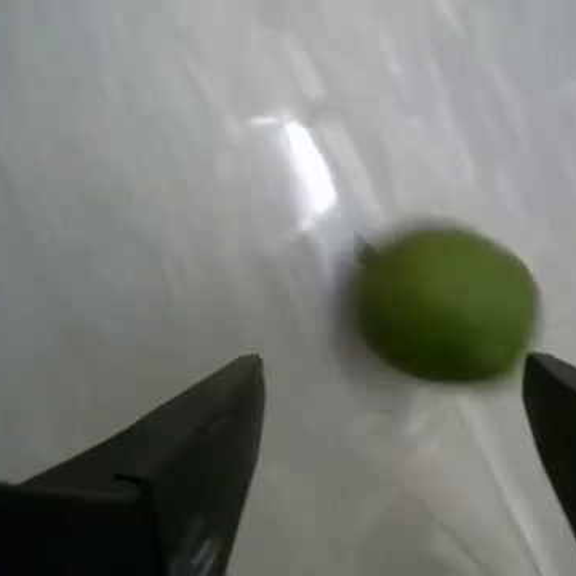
Operator: What's the horizontal offset of the green lime at (445, 301) from the tool tip in this view (centimetres)?
Robot: 1.8 right
Operator: Along the line the hand is pointing, how far ahead of the fingertips does the green lime at (445, 301) lie (centimetres)? Leave out the unit.
Robot: 4.8
